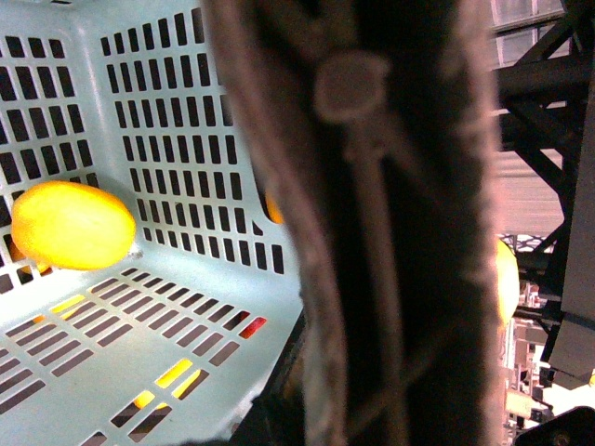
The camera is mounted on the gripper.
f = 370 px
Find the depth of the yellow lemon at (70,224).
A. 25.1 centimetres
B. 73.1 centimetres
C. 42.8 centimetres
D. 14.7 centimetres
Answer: A
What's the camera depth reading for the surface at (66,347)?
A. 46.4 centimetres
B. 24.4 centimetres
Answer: B
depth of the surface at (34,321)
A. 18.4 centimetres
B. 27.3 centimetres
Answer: B
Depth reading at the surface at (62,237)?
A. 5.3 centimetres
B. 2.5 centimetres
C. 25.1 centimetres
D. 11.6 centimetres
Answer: C
